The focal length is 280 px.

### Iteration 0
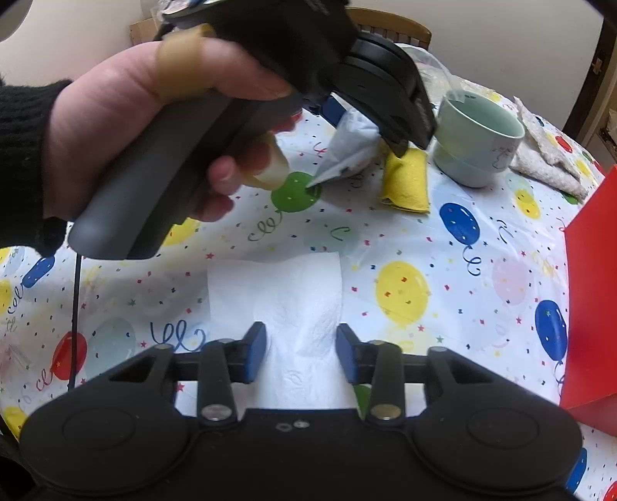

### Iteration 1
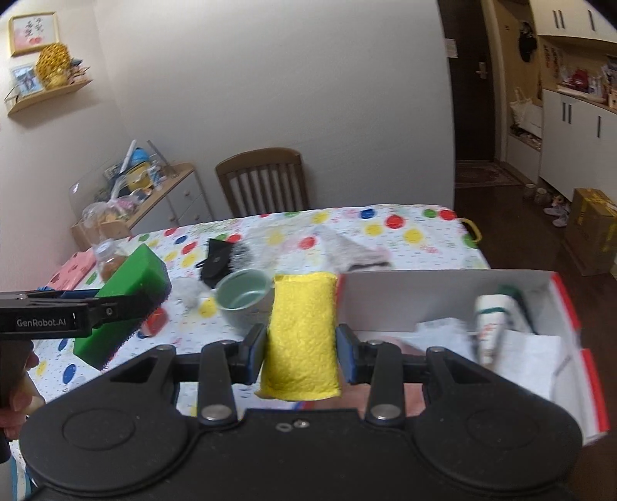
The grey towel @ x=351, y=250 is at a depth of 0.505 metres.
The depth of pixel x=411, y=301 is 0.336 metres.
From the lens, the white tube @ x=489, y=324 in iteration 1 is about 0.248 metres away.
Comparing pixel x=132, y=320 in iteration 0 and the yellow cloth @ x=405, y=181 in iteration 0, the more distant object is the yellow cloth @ x=405, y=181 in iteration 0.
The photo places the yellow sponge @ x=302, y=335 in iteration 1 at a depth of 0.137 metres.
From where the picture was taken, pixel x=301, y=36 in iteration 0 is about 0.081 metres away.
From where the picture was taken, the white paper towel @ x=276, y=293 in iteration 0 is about 0.184 metres away.
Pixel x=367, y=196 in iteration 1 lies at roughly 1.374 metres from the camera.
